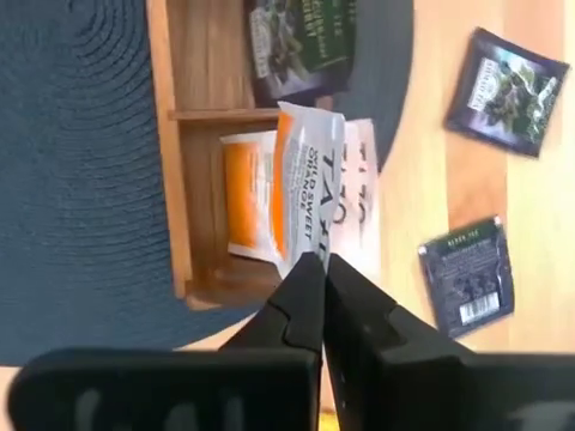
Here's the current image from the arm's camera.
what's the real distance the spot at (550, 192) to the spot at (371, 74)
16.1 cm.
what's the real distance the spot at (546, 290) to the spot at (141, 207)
29.4 cm.
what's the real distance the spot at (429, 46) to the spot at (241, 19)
11.9 cm.
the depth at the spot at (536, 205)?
28.0 cm.
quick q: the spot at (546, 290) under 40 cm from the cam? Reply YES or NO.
YES.
